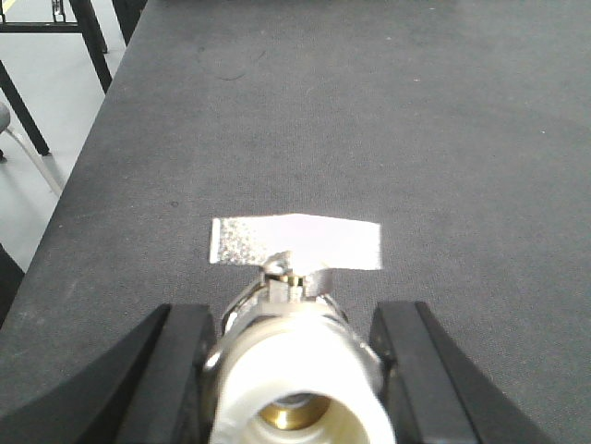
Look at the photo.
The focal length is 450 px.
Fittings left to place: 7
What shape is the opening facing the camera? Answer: Round
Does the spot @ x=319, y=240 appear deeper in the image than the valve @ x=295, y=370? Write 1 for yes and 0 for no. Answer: 1
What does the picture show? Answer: A valve-like fitting with a white round end and a flat silver handle sits between two dark gripper fingers above a dark tabletop.
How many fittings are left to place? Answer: There are 7 fittings left to place.
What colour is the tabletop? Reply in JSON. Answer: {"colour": "dark grey"}
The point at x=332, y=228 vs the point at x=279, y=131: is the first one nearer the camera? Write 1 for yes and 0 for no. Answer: 1
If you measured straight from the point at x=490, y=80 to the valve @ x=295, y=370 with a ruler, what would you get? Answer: 66.0 centimetres
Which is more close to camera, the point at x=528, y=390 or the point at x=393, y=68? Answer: The point at x=528, y=390
